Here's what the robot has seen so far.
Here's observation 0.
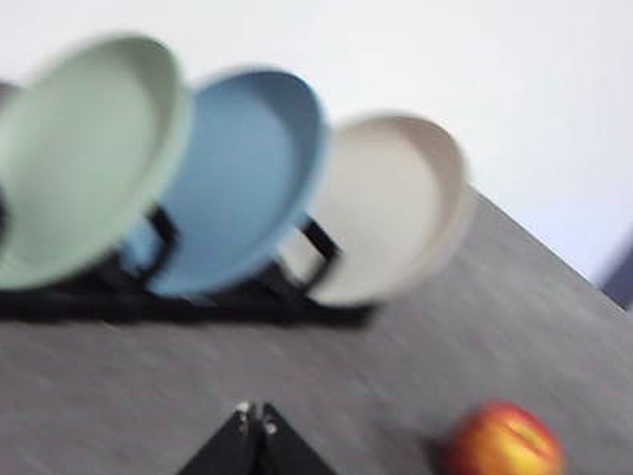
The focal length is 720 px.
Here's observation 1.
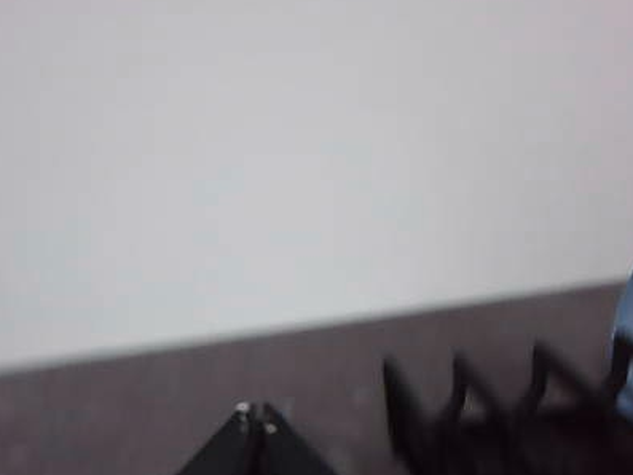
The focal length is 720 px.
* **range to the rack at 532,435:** 498 mm
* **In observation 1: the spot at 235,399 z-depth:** 651 mm
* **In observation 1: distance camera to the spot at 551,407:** 555 mm
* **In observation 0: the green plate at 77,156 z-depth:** 498 mm
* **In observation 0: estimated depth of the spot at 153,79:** 485 mm
